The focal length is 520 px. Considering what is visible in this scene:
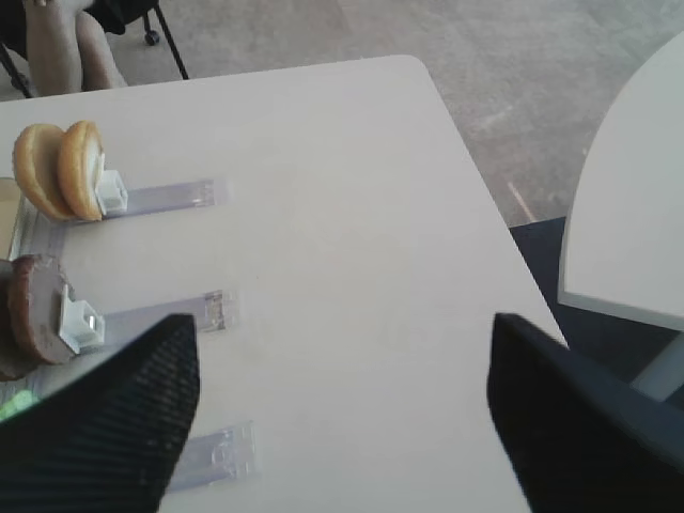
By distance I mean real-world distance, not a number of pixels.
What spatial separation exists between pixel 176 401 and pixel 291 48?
2.166 metres

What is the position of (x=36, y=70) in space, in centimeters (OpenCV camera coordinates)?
(-79.5, -43.9, 135.8)

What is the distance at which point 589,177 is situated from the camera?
2.123ft

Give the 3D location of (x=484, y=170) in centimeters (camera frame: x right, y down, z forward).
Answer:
(45.6, -22.8, 170.8)

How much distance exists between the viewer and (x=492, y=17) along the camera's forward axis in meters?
2.289

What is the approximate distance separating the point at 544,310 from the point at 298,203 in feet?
0.857

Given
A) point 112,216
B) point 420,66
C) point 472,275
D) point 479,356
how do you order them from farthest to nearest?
point 420,66 → point 112,216 → point 472,275 → point 479,356

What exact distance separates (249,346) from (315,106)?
32.7cm

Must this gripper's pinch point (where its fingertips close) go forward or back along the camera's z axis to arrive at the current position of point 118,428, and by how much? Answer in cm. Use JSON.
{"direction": "back", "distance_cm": 4.0}

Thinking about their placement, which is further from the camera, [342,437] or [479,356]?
[479,356]

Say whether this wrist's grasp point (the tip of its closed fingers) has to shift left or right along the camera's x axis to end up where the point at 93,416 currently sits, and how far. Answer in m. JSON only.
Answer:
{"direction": "left", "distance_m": 0.036}

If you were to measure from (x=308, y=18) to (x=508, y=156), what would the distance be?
3.575 ft

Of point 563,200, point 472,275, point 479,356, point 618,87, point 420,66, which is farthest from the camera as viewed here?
point 618,87

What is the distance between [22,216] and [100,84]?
1.030 metres

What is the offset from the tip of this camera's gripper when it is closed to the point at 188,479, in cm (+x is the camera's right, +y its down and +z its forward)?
(-11.4, 14.9, 26.1)

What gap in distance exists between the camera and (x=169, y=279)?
489mm

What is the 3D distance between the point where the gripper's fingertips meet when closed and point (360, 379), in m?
0.323

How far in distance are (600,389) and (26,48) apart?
1717 mm

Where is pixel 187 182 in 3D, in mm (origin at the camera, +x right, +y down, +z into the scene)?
(-170, -63, 565)

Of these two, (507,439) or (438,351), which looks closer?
(507,439)

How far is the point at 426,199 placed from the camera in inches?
21.76

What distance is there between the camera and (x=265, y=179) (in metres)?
0.570

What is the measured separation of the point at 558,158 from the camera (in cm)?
175.1

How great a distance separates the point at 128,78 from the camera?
194.2 centimetres

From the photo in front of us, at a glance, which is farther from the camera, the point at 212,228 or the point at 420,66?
the point at 420,66

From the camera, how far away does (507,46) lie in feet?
7.055

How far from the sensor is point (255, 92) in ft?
2.168
